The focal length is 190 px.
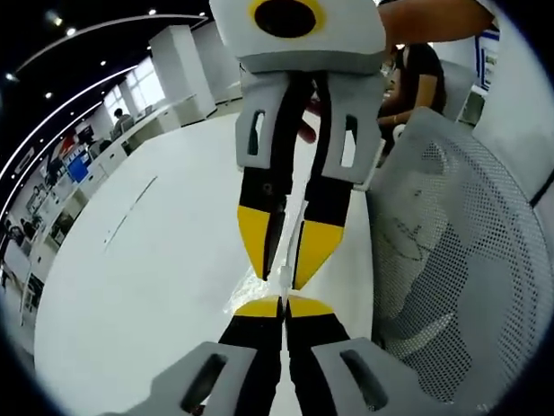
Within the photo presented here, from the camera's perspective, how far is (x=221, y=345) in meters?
0.06

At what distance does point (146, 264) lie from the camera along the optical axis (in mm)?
283

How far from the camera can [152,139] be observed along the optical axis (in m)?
0.97

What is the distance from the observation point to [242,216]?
0.364ft

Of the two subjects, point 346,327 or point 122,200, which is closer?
point 346,327

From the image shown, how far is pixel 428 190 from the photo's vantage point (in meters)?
0.17

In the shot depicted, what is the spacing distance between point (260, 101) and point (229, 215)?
9.88 inches

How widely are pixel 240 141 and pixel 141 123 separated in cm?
365.8

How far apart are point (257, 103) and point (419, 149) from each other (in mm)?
209

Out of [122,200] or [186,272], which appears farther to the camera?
[122,200]

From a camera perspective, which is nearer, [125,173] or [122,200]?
[122,200]

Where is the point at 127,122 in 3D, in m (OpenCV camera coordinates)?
(-3.260, -1.839, 2.841)

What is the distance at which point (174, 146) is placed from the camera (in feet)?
2.25

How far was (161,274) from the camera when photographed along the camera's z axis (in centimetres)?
26.3

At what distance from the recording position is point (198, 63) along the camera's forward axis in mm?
3229

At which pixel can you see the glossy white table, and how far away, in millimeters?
(149, 261), 287 millimeters

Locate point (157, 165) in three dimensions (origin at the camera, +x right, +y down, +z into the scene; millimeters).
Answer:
(-448, -157, 599)

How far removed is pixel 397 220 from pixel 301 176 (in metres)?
0.20
